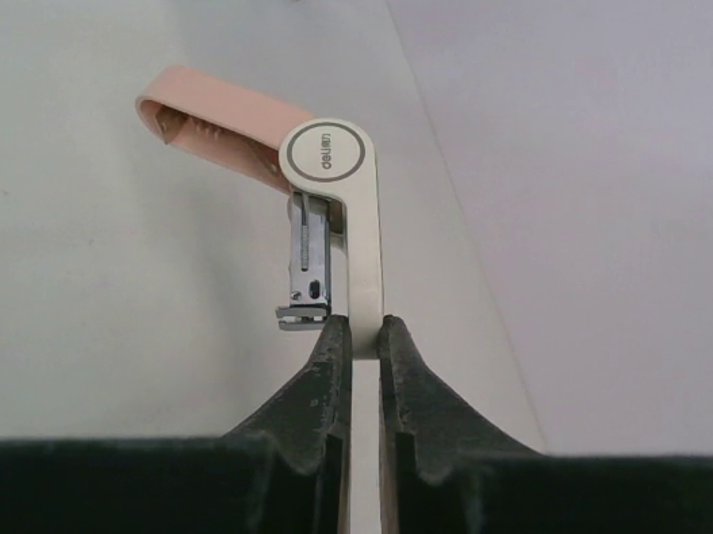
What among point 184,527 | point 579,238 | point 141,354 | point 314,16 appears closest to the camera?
point 184,527

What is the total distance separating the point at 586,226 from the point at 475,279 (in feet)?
0.38

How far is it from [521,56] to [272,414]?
55.8 cm

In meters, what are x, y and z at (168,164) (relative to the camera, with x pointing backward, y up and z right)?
(-0.267, 0.047, -0.086)

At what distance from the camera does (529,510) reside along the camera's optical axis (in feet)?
0.10

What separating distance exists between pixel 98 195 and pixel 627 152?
18.30 inches

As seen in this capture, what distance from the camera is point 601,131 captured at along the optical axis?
1.752ft

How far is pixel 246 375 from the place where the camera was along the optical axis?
0.870 feet

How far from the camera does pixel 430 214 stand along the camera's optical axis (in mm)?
526

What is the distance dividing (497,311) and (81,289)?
45.3 centimetres

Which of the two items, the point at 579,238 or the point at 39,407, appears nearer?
the point at 39,407

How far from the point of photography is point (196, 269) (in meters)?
0.26

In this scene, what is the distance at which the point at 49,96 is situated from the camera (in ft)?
0.74

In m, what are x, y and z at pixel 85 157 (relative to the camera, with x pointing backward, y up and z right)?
(-0.230, 0.043, -0.106)

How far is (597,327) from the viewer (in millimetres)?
550

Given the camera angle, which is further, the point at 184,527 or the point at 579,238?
the point at 579,238

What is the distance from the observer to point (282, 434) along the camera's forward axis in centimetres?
7.8

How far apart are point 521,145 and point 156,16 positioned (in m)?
0.38

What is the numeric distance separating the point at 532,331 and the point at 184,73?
0.48 metres

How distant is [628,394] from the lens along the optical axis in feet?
1.78

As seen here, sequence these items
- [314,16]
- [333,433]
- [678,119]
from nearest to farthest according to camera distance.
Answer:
[333,433]
[314,16]
[678,119]

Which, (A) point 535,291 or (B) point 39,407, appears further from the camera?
(A) point 535,291

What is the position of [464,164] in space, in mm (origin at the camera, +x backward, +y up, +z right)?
(-601, 107, 113)
